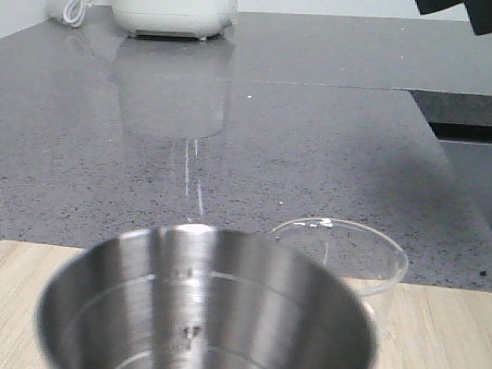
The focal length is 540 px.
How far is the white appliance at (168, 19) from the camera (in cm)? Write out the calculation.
True size ≈ 20.5 cm
Endpoints: (114, 19), (234, 19)
Size in the image = 234 - 114 = 120 px
Distance = focal length · true size / size in the image = 540 · 20.5 / 120 = 92.2 cm
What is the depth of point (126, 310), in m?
0.13
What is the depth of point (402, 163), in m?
0.47
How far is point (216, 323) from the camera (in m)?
0.14
